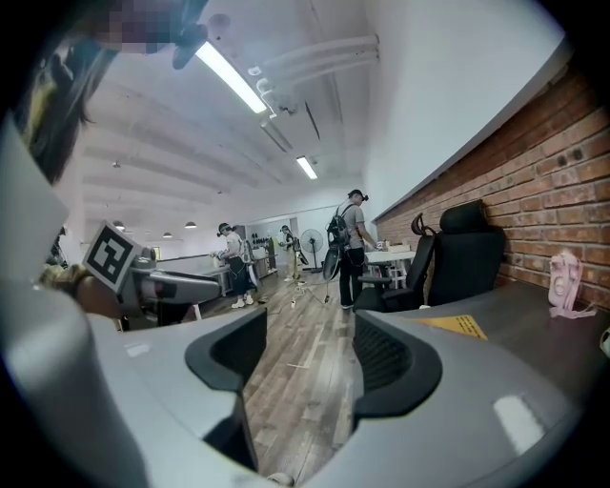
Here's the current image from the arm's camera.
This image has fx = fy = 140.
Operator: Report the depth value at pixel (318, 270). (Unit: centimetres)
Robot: 464.1
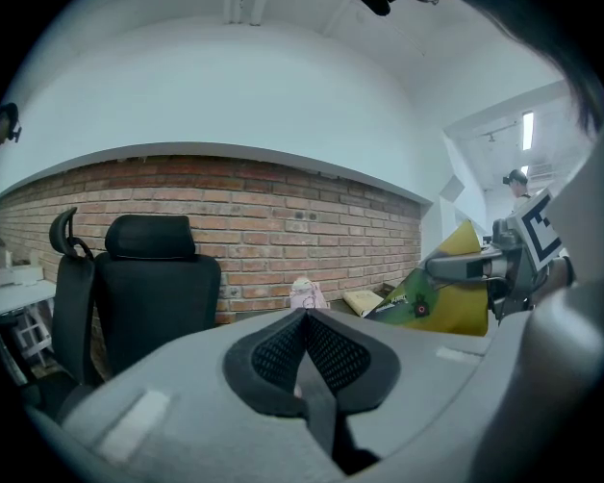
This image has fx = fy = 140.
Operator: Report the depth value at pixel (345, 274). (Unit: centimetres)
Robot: 76.6
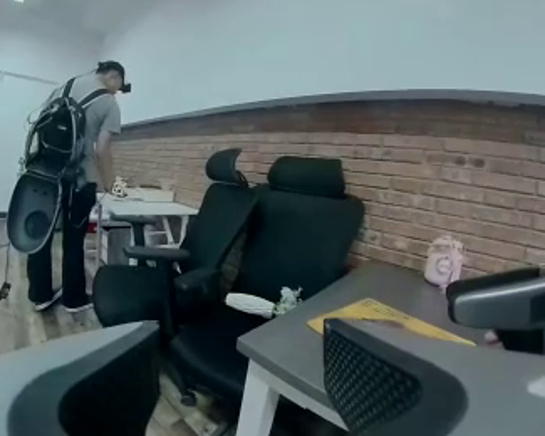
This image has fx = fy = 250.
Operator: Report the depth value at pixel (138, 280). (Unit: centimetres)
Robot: 105.4
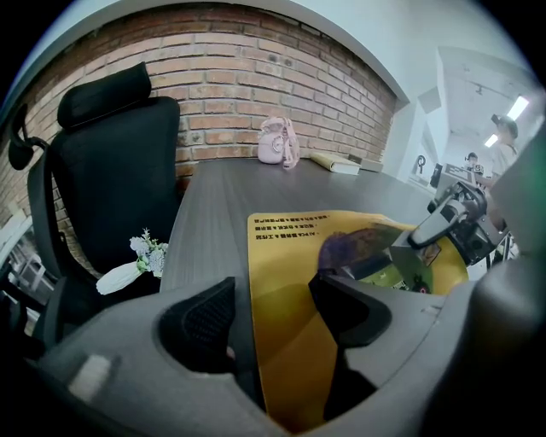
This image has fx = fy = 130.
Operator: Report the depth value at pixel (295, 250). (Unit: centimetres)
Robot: 14.5
